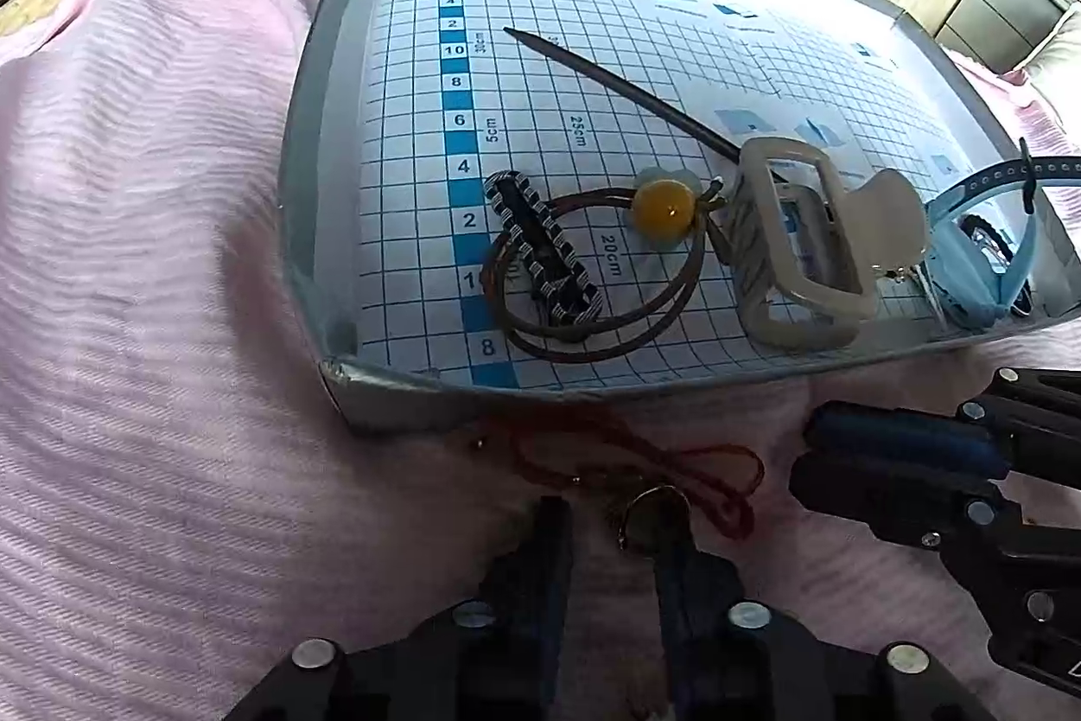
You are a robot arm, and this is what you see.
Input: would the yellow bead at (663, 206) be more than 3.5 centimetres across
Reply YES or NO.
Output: NO
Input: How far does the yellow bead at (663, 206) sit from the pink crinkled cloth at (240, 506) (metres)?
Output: 0.12 metres
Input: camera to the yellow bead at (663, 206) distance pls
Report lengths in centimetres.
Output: 13 centimetres
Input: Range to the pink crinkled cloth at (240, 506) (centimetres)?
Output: 8 centimetres
